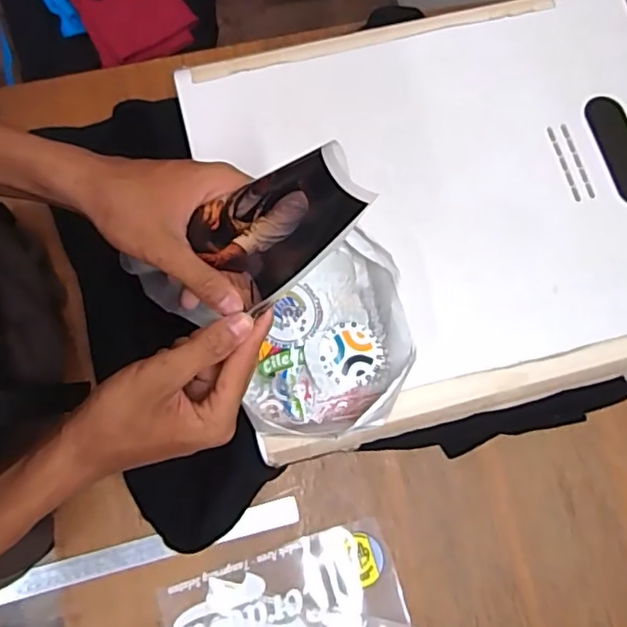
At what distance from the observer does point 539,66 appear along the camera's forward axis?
621 millimetres

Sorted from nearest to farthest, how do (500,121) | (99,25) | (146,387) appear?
(146,387)
(500,121)
(99,25)

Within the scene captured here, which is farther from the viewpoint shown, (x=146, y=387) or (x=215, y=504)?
(x=215, y=504)

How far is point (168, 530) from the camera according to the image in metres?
0.646

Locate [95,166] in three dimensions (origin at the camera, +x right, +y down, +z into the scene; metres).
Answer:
(-0.135, -0.091, 0.353)

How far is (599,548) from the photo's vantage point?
2.335ft

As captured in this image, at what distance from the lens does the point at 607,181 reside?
60.9cm

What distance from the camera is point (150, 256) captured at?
1.184 feet

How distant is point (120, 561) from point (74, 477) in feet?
1.197

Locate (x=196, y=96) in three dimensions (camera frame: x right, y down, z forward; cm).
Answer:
(-12.1, -22.6, 59.0)

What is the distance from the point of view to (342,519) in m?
0.694

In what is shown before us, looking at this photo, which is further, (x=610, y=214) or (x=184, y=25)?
(x=184, y=25)

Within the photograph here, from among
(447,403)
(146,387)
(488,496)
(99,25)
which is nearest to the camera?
(146,387)

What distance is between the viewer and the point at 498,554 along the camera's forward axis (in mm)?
701

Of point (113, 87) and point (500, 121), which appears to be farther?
point (113, 87)

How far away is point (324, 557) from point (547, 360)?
0.322 m

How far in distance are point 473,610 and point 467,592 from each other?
0.018 metres

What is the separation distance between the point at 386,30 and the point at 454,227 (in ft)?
0.753

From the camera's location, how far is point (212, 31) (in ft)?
3.235

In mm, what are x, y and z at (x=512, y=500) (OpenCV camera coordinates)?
(221, 205, 713)

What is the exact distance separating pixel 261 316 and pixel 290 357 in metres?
0.154

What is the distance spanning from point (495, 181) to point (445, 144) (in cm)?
6.3

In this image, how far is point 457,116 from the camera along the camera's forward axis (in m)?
0.612
